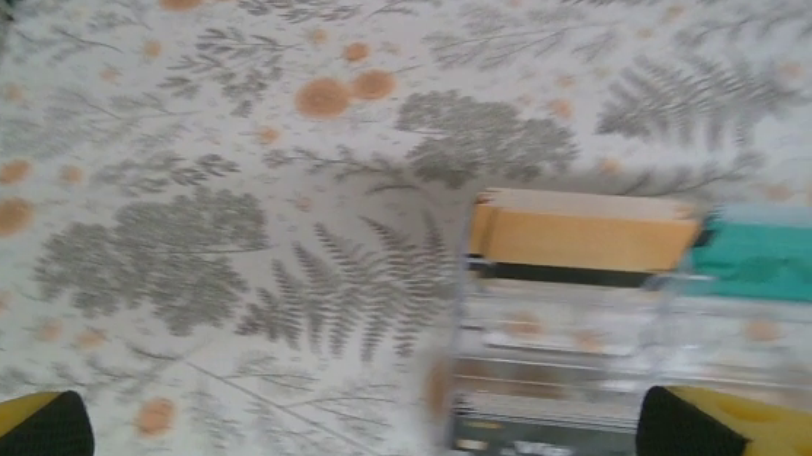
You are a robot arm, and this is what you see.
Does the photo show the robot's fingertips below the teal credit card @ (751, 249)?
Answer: yes
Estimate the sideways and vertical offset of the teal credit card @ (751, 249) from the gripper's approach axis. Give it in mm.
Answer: 174 mm to the right, 53 mm down
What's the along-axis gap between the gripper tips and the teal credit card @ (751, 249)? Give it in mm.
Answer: 146 mm
